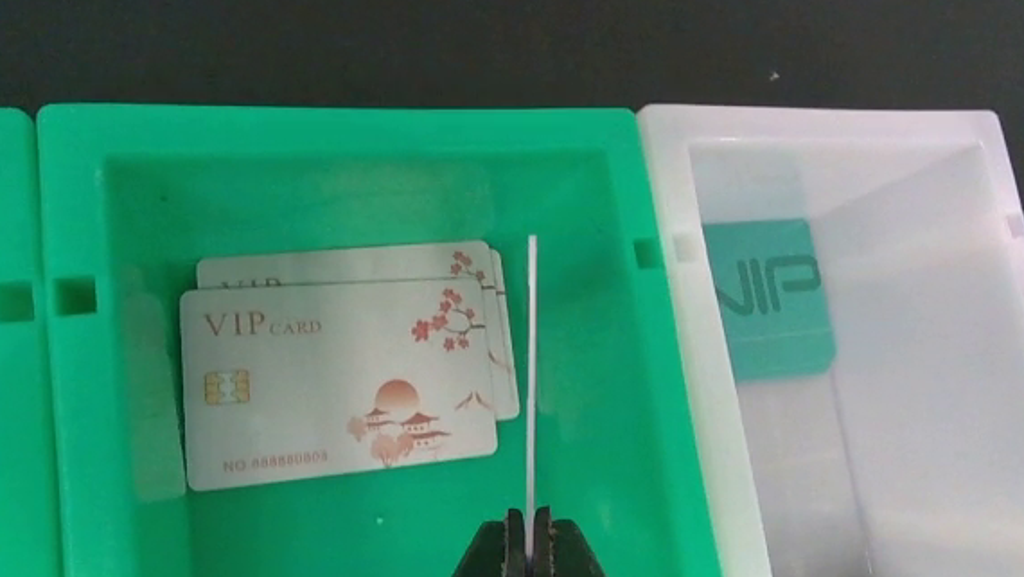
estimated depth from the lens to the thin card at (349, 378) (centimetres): 20.2
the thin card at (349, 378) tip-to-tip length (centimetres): 8.5
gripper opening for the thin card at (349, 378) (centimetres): 5.3
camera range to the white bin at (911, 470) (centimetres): 23.4
